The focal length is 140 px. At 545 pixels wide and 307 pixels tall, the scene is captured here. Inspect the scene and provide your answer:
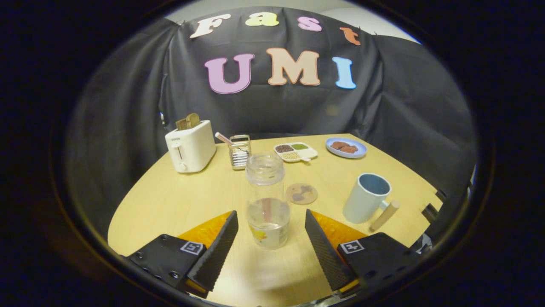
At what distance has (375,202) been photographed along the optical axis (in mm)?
196

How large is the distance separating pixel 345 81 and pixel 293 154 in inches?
30.51

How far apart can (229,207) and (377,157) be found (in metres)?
0.624

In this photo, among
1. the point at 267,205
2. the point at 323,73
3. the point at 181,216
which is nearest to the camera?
the point at 267,205

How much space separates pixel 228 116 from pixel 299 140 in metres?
0.453

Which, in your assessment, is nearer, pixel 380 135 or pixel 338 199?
pixel 338 199

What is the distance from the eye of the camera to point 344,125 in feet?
2.940

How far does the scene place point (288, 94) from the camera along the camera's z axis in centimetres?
76.0

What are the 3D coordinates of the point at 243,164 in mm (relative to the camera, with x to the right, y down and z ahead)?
(-108, 22, 442)

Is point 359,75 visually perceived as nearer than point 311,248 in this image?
No

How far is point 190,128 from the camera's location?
0.418m

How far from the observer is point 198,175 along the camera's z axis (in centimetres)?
41.6

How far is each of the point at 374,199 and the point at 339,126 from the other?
0.831 metres

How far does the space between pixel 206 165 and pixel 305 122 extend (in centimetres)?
66.0

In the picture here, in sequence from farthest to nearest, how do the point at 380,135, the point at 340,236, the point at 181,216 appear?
the point at 380,135, the point at 181,216, the point at 340,236

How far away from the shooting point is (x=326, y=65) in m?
0.689

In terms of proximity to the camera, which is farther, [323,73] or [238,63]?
[323,73]

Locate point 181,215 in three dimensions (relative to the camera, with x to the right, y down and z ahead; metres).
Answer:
(-0.237, 0.162, 0.258)

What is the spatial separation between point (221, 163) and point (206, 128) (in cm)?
16.2

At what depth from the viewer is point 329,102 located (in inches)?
32.13

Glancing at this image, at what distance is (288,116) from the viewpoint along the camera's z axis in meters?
0.826

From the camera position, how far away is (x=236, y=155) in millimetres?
461

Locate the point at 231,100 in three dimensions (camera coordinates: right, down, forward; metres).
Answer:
(-0.266, -0.392, 0.728)
